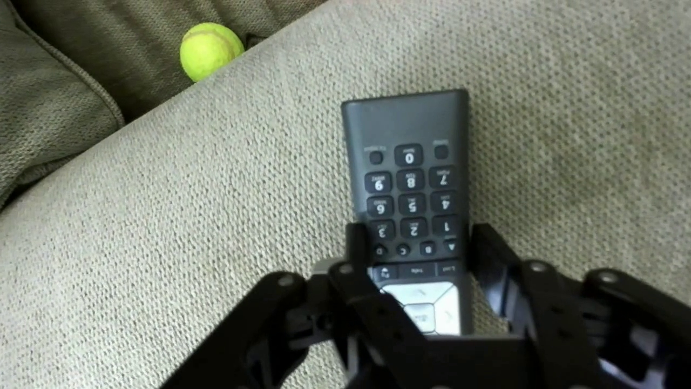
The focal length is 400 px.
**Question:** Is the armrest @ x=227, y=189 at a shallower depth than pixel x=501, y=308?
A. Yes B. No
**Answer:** B

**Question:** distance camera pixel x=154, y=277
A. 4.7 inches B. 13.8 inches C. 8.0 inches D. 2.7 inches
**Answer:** C

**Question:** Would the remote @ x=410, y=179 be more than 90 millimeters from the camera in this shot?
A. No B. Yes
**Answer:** B

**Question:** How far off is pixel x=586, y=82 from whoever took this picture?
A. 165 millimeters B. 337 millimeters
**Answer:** A

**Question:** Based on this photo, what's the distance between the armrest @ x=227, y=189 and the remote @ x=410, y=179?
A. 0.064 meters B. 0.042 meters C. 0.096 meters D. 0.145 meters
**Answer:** C

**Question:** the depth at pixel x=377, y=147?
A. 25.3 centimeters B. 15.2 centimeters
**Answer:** B

